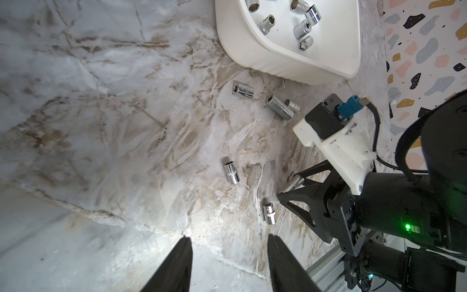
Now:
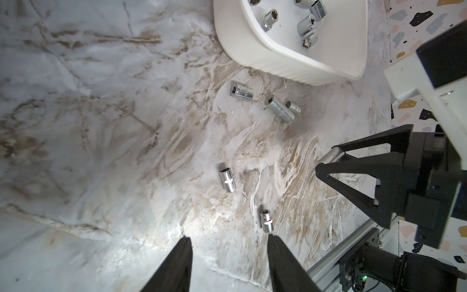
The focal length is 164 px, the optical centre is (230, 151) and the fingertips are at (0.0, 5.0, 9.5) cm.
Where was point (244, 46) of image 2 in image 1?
[244, 48]
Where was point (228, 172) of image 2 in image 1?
[232, 165]
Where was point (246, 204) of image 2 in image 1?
[250, 197]
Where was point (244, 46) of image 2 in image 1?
[245, 48]
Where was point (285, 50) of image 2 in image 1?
[283, 51]
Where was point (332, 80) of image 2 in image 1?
[328, 80]
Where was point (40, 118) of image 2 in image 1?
[65, 113]
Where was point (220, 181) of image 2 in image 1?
[225, 174]
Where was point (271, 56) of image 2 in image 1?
[270, 57]
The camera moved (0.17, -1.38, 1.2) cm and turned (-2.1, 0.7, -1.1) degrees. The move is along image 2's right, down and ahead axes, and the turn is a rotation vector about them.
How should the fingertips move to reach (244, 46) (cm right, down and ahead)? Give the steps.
Match in image 1: (244, 48)
Lens distortion: small
Without the rotation = (244, 48) rotated by (2.1, -0.7, 1.1) degrees = (244, 40)
Parallax in y = 40 - 46 = -6 px, too small to triangulate
Depth ≈ 16.3 cm
Right of the camera ≈ 1.3 cm
Down from the camera ≈ -9.8 cm
From the fingertips = (right, down, depth) - fingertips = (1.3, -9.8, 16.3) - (0.0, 5.0, 9.5) = (1.3, -14.8, 6.8) cm
Between the fingers? no
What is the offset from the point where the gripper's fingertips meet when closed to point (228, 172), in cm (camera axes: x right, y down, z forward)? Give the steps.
Match in image 1: (232, 165)
Lens distortion: small
Without the rotation = (232, 165) rotated by (2.1, -0.7, 1.1) degrees = (230, 159)
Parallax in y = 159 - 172 = -13 px
Pixels from centre = 159 - 151 = 8 px
Depth = (focal length * move down - pixels from centre * move ahead) / parallax = (164 * (-1.38) - 8 * 1.2) / (-13) = (-226.32 - 9.6) / (-13) = -235.92 / (-13) = 18.1 cm
Right of the camera = (x - centre x) * depth / focal length = (228 - 230) * 18.1 / 164 = -0.2 cm
Down from the camera = (y - centre y) * depth / focal length = (172 - 151) * 18.1 / 164 = 2.3 cm
From the fingertips = (right, down, depth) - fingertips = (-0.2, 2.3, 18.1) - (0.0, 5.0, 9.5) = (-0.2, -2.7, 8.6) cm
Between the fingers? no
